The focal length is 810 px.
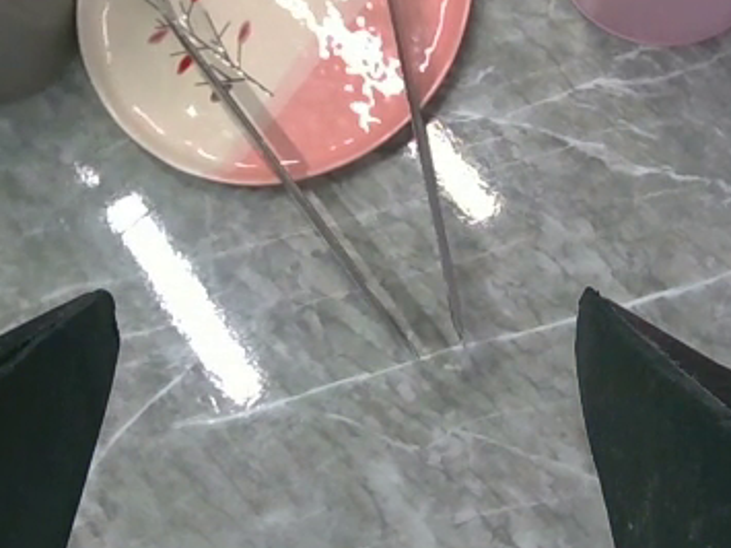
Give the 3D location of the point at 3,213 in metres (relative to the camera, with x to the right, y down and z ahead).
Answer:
(-0.194, -0.033, 0.432)

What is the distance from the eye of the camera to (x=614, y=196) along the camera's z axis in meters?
0.382

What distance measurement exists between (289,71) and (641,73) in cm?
17.4

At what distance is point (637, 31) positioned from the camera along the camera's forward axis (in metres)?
0.377

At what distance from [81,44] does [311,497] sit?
10.20 inches

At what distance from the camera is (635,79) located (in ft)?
1.268

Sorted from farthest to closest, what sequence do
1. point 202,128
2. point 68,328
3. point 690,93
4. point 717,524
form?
point 202,128
point 690,93
point 68,328
point 717,524

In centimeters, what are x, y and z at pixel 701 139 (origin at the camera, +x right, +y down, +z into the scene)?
(15.9, -6.4, 37.9)

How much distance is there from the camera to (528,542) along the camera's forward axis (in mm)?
372

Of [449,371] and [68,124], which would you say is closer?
[449,371]

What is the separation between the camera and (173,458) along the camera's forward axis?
402 mm

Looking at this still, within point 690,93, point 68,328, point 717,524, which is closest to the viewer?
point 717,524

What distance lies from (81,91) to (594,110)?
0.270 m

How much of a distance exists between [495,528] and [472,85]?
0.210m

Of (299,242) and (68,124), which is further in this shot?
(68,124)

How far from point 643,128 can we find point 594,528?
18.6 cm

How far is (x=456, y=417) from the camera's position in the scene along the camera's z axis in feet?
1.256

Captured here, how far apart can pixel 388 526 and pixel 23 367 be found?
29.4 cm

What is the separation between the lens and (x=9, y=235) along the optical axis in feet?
1.411

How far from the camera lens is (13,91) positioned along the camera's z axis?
42.6cm

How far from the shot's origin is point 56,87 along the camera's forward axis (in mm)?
435

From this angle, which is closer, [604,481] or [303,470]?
[604,481]

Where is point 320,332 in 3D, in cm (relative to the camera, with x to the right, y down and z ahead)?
(-2.2, 2.8, 39.7)
